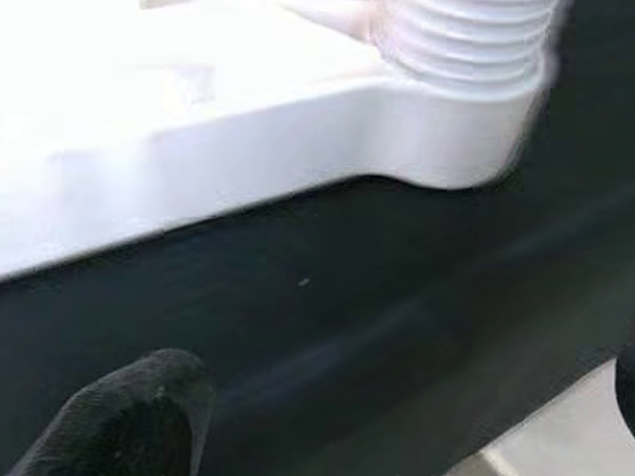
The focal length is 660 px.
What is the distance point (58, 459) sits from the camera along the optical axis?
0.069m

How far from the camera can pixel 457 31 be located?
17.9cm

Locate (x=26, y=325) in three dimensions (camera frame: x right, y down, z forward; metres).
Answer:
(-0.074, 0.023, 0.172)

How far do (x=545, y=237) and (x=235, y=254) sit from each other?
0.102m

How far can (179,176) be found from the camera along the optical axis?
189mm

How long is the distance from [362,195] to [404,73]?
43 millimetres

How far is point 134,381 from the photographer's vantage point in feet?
0.278

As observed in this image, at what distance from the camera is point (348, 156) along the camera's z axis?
20.8 centimetres

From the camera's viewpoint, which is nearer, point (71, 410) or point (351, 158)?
point (71, 410)

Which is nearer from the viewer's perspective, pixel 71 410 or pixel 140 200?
pixel 71 410

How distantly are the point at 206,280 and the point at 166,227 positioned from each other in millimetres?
25

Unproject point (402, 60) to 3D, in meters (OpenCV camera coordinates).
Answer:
(0.025, -0.051, 0.189)

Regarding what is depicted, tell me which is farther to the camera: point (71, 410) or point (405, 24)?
point (405, 24)

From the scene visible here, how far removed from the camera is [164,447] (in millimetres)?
80

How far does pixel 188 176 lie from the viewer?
190mm

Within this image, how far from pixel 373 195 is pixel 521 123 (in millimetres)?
53

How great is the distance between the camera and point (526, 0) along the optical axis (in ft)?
0.580

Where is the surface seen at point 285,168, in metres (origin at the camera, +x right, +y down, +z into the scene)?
(-0.009, -0.021, 0.202)

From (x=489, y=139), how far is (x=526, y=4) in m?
0.042

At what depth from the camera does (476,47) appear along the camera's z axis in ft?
0.595

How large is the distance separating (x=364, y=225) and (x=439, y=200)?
0.030m
